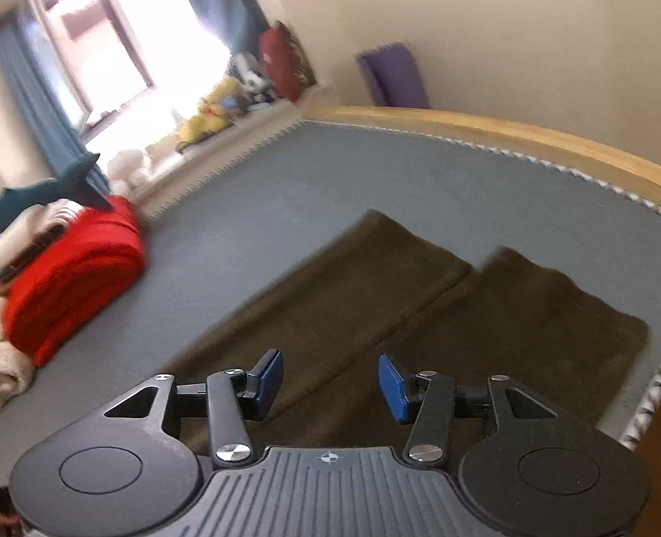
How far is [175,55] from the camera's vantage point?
62.95 inches

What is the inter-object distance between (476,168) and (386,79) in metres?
0.70

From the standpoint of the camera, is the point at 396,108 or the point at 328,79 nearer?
the point at 396,108

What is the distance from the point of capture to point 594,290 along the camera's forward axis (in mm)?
305

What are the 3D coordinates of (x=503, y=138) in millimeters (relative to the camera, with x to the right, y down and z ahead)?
(363, -277, 586)

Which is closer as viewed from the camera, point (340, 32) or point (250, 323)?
point (250, 323)

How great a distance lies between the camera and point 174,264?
82.0 centimetres

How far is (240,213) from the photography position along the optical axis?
2.887ft

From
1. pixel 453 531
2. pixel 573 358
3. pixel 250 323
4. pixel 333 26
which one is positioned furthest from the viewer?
pixel 333 26

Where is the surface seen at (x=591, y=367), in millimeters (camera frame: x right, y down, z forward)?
(260, 95, 240)

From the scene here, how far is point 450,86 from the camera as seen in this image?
1.04 meters

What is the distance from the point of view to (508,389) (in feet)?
0.26

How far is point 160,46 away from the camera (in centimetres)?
154.4

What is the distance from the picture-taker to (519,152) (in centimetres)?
56.7

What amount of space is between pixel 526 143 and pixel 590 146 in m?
0.14

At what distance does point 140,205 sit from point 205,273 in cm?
79.8

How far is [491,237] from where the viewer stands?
0.45 meters

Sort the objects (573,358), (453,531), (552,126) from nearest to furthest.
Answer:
(453,531) → (573,358) → (552,126)

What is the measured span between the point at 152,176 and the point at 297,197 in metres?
0.85

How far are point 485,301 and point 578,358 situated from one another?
0.13 meters

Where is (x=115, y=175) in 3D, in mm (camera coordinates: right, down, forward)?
(-919, -410, 1158)

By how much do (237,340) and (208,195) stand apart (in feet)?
2.80

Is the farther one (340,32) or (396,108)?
(340,32)
